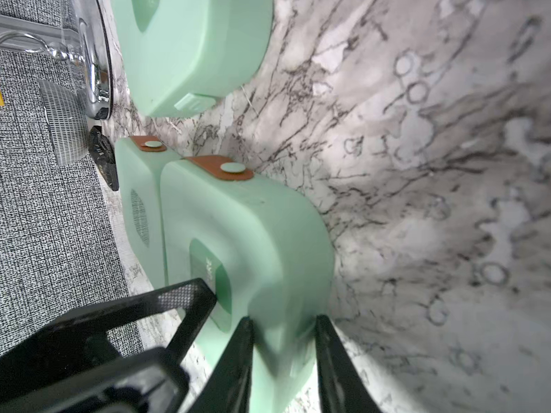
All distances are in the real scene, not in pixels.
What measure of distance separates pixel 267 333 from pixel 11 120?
655 millimetres

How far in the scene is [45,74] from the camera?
0.498 m

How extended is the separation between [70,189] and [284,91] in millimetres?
602

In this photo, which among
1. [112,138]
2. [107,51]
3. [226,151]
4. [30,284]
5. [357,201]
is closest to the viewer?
[357,201]

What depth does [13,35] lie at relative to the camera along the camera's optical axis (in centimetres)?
45.2

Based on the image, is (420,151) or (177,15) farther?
(177,15)

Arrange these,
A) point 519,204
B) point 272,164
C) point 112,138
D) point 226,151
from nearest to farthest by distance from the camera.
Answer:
point 519,204 < point 272,164 < point 226,151 < point 112,138

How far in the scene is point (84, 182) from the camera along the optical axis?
0.527m

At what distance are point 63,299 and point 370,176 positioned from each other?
0.644 metres

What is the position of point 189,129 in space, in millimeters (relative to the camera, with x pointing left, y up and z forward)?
(56, 47, 157)

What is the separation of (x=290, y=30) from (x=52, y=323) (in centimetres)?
15.2

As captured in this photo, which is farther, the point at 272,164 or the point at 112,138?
the point at 112,138

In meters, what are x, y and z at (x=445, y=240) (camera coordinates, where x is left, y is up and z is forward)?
(-0.045, -0.008, 0.060)

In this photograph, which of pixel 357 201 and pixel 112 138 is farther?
pixel 112 138

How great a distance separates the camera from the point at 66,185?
19.99 inches

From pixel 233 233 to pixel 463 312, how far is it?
0.241 ft

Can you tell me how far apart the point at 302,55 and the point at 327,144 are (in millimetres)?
31

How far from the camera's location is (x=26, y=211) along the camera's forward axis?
18.45 inches

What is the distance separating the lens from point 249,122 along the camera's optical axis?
0.110m

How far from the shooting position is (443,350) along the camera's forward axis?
66 millimetres

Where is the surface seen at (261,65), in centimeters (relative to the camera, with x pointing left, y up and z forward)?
(0.6, 5.5, 9.7)

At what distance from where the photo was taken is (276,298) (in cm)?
7.6

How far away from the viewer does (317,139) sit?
0.084 m
